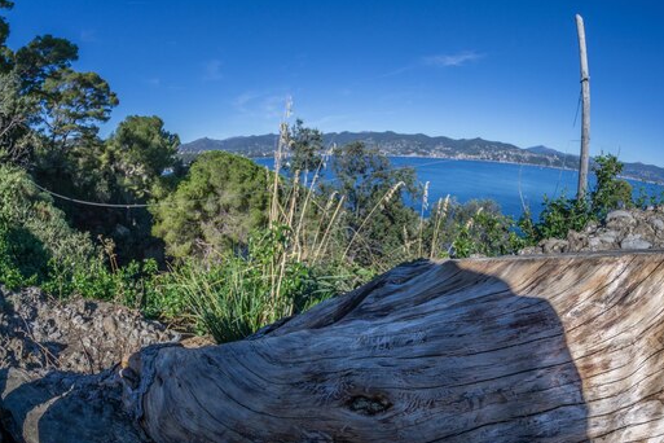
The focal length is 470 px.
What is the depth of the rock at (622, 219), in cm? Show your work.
Edge pixels: (604, 220), (636, 219)
Real span ≈ 36.3 cm
Apparent span = √((636 - 604)² + (220 - 219)²) = 32 px
Depth = focal length × real span / apparent span = 470 × 36.3 / 32 = 533.2 cm
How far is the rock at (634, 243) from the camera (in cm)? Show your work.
Edge pixels: (620, 243), (650, 243)
Real span ≈ 32.5 cm
Apparent span = 650 - 620 = 30 px
Depth = focal length × real span / apparent span = 470 × 32.5 / 30 = 509.2 cm
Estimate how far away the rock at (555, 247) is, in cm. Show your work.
Edge pixels: (541, 246), (568, 245)
Real span ≈ 31.6 cm
Apparent span = √((568 - 541)² + (246 - 245)²) = 27 px
Depth = focal length × real span / apparent span = 470 × 31.6 / 27 = 550.1 cm
